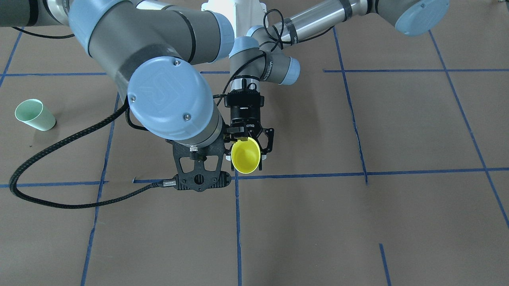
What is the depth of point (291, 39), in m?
0.80
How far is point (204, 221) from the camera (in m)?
0.78
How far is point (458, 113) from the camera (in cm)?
96.8
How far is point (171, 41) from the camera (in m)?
0.33
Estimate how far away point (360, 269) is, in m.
0.74
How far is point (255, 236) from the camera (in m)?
0.77
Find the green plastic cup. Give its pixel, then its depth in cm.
(33, 112), 84.2 cm
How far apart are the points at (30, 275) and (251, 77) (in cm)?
75.6
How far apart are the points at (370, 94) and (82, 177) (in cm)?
97.8
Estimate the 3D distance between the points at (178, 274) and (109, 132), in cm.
49.1
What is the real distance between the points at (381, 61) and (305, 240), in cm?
73.8
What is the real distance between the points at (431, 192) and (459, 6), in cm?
89.6
